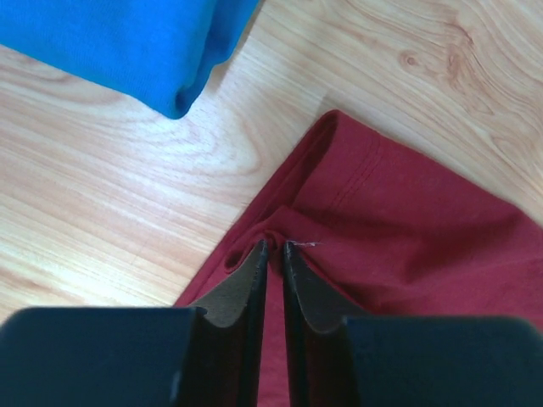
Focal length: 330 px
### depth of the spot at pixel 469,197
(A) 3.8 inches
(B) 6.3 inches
(B)

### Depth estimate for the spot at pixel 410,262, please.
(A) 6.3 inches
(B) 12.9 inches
(A)

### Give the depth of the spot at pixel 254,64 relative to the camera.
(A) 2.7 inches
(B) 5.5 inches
(B)

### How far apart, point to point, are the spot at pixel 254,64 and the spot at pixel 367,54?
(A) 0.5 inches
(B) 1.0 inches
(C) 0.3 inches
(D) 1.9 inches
(D)

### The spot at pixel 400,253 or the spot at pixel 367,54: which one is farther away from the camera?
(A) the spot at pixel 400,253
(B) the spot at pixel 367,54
(A)

